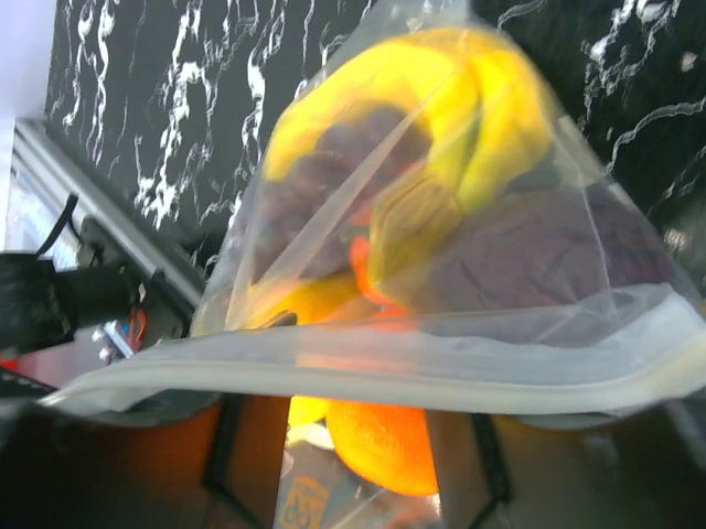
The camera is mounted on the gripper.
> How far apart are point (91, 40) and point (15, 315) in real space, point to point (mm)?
~292 millimetres
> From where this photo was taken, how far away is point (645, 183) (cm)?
~20.4 centimetres
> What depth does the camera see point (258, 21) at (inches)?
~12.5 inches
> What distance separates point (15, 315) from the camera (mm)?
~346 millimetres
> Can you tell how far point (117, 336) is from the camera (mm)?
~501 millimetres
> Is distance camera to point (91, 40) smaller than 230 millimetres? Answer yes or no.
no
